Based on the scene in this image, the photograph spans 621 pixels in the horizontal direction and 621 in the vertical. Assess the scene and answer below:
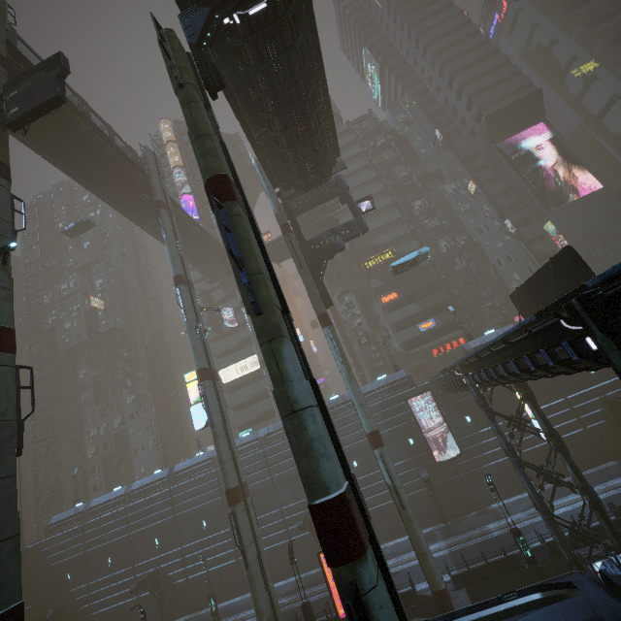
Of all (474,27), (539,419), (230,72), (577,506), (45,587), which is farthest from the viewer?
(474,27)

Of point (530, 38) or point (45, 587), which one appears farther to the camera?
point (530, 38)

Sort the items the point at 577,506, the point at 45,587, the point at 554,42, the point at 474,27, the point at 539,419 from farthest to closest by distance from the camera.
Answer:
the point at 554,42, the point at 474,27, the point at 45,587, the point at 577,506, the point at 539,419

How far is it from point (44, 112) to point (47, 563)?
47988mm

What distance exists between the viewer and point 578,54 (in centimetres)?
6100

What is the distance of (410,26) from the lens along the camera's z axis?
58.0 m

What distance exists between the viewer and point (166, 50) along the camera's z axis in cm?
1080

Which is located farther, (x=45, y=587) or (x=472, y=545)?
(x=45, y=587)

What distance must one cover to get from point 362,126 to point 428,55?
52.4ft

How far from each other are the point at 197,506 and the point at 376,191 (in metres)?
50.4

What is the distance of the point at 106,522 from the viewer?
36.2 m

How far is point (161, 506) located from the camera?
3519 cm

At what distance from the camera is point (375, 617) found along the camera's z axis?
5500 millimetres

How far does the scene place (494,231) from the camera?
48000 mm

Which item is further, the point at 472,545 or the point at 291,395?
the point at 472,545

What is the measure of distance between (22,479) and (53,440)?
24.4 meters

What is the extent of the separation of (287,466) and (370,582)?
1188 inches

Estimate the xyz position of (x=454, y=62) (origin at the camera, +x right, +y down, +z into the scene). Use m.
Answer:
(24.80, -42.67, 53.44)

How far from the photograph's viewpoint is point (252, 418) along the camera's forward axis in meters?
47.4

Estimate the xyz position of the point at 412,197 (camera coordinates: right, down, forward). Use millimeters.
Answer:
(18308, -20217, 55531)

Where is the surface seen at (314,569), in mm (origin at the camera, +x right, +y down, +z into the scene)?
(425, 25193, 30250)

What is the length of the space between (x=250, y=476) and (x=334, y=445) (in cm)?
3122

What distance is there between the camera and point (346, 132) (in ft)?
186
